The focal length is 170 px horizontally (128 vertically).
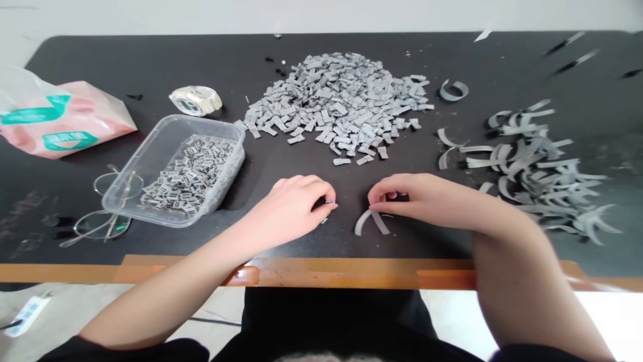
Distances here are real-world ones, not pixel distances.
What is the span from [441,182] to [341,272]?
18.4 centimetres

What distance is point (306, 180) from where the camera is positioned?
0.209 m

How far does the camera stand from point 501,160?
28.3cm

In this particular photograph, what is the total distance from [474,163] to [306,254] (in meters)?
0.299

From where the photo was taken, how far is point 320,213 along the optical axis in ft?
0.654

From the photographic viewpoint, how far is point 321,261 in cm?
22.4

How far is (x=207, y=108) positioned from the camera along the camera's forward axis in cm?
26.4

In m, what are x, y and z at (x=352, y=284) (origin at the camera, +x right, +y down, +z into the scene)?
(0.039, 0.172, 0.217)

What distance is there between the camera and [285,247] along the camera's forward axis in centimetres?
22.8

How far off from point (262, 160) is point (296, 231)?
15.9 centimetres

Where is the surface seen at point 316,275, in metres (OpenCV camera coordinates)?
(-0.006, 0.160, 0.218)

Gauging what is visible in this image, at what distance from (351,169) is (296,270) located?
0.199m

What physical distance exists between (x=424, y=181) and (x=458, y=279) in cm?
18.7

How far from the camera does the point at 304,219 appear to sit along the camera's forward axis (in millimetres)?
175

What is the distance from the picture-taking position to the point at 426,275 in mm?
227

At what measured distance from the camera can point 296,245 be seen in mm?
231

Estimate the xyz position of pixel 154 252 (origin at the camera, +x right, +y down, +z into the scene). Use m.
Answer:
(-0.232, 0.132, 0.222)
